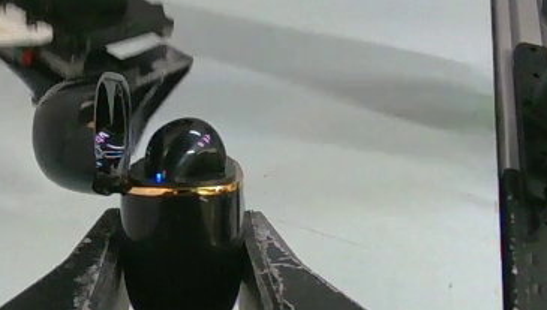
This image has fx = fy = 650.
**Does the surface at [132, 14] appear closer to the camera than the surface at [328, 45] in this picture?**
Yes

**Hey, which is nearer the camera, the surface at [286, 204] or the surface at [246, 21]?**
The surface at [286, 204]

**Depth-wise, the surface at [11, 264] or the surface at [116, 131]: which comes first?**
The surface at [116, 131]

**What's the depth of the surface at [387, 90] in this frame in inches?**
22.9 inches

